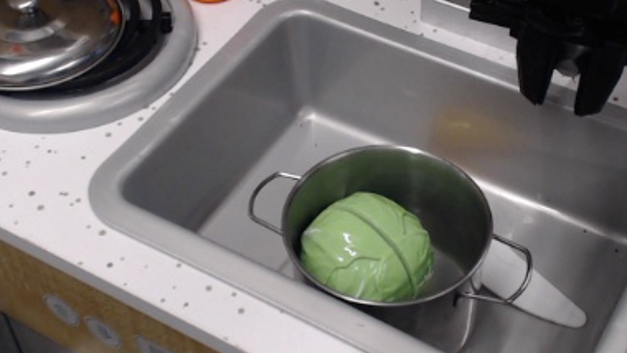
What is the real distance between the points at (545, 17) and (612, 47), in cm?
3.2
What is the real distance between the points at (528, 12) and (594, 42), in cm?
3.3
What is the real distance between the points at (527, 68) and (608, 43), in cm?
4.1
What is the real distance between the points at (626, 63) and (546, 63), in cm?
3.6
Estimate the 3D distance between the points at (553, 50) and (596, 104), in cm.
3.3
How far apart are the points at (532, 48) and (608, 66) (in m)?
0.034
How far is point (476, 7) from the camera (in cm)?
46.1
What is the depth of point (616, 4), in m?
0.424
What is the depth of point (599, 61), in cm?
44.5
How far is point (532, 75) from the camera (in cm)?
46.7
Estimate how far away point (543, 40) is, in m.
0.448
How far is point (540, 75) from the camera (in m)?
0.465
